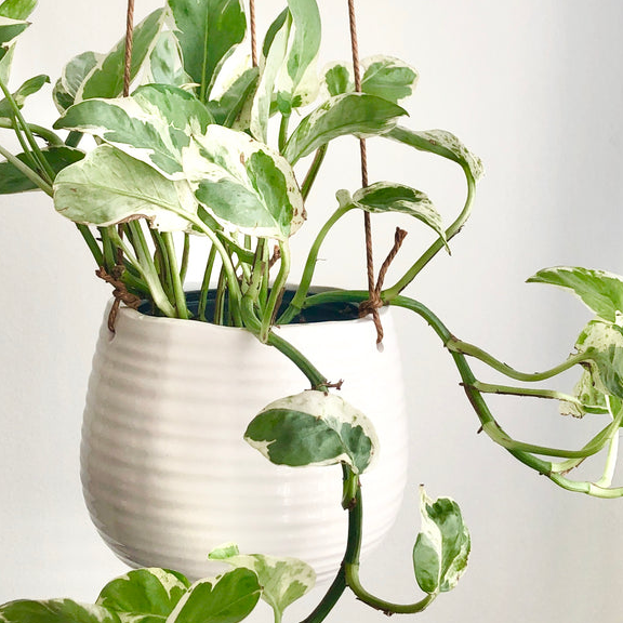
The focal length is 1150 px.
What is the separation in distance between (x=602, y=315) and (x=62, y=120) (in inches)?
11.3

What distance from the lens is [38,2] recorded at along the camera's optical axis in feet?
2.98

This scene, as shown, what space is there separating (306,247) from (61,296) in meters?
0.21

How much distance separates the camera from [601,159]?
1092 mm

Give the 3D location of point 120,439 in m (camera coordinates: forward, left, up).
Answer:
(0.60, 0.10, -0.07)

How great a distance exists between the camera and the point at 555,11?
3.42 ft

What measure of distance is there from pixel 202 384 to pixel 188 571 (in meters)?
0.10

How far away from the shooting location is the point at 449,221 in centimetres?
105

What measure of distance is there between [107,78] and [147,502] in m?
0.23

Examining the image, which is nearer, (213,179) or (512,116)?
(213,179)

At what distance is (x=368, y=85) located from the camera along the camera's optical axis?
0.67 m

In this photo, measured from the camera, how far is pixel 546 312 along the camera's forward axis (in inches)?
43.0

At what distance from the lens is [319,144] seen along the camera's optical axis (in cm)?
59

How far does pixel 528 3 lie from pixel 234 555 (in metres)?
0.66

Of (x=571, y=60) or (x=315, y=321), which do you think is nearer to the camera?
(x=315, y=321)

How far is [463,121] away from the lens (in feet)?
3.39

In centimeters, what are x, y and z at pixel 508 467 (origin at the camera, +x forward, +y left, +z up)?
(111, -19, -15)

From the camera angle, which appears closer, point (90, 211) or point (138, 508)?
point (90, 211)

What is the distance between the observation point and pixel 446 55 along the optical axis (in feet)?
3.34

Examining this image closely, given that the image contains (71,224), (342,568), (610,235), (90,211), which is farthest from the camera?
(610,235)

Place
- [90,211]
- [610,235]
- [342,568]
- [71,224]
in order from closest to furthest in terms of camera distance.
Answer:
[90,211]
[342,568]
[71,224]
[610,235]

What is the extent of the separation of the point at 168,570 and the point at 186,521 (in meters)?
0.04

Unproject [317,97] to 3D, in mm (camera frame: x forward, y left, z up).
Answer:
(662, -3, 124)
